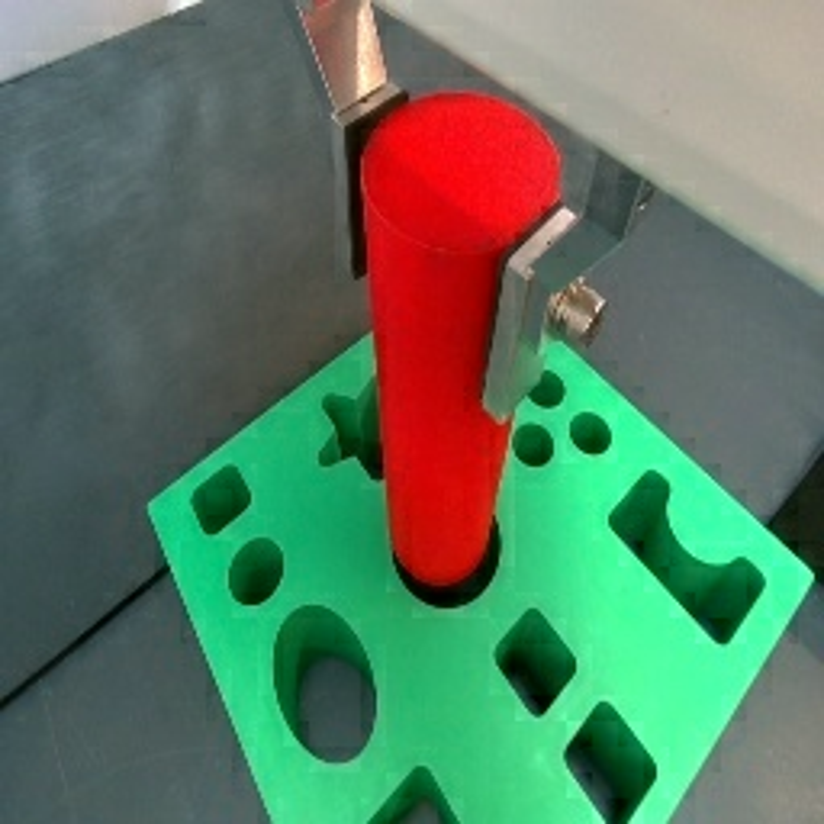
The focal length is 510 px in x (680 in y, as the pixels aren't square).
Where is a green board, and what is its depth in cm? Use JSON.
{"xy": [632, 606], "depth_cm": 22.3}
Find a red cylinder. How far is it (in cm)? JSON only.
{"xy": [452, 185], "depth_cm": 12.1}
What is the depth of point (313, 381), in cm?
29.7
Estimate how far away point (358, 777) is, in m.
0.196
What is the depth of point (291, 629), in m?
0.235
